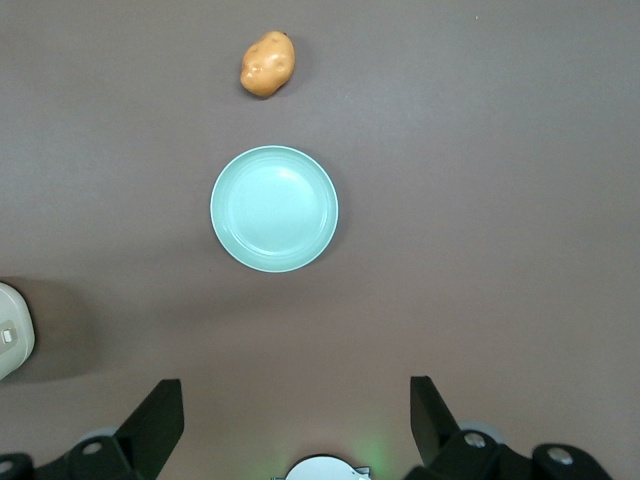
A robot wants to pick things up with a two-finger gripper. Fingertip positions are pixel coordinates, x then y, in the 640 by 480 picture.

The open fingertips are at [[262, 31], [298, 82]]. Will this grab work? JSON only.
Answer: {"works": true}

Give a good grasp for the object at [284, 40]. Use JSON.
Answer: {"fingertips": [[250, 42], [286, 91]]}

